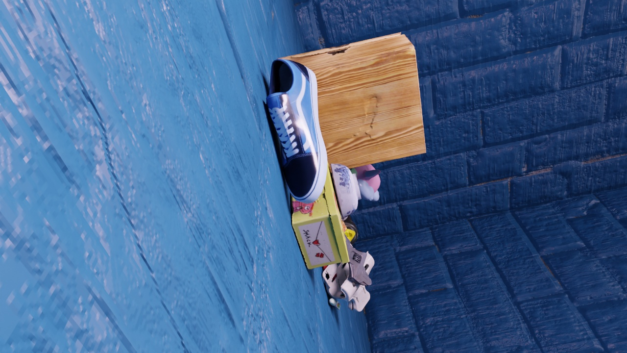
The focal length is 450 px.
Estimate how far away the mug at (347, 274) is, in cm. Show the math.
Edge pixels: (348, 244), (348, 302)
Actual size ≈ 14.6 cm
Apparent size = 302 − 244 = 58 px
Depth = focal length × actual size ÷ apparent size = 450 × 14.6 ÷ 58 = 113.3 cm
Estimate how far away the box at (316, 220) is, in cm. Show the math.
Edge pixels: (326, 176), (349, 261)
Actual size ≈ 16.2 cm
Apparent size = √((349 − 326)² + (261 − 176)²) = 88 px
Depth = focal length × actual size ÷ apparent size = 450 × 16.2 ÷ 88 = 82.8 cm
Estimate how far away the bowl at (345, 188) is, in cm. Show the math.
Edge pixels: (331, 163), (344, 219)
Actual size ≈ 11.3 cm
Apparent size = √((344 − 331)² + (219 − 163)²) = 57 px
Depth = focal length × actual size ÷ apparent size = 450 × 11.3 ÷ 57 = 89.2 cm
